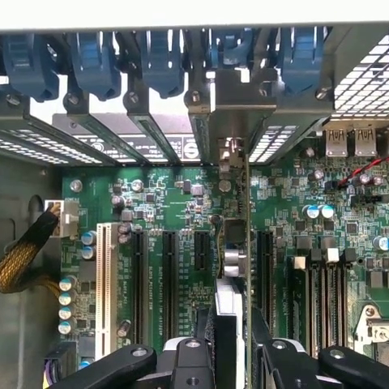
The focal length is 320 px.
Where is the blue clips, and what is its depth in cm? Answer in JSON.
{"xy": [164, 56], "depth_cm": 9.1}
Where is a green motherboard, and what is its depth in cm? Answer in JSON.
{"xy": [327, 195], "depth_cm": 21.0}
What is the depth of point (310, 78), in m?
0.09
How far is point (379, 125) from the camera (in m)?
0.19
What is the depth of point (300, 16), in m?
0.06
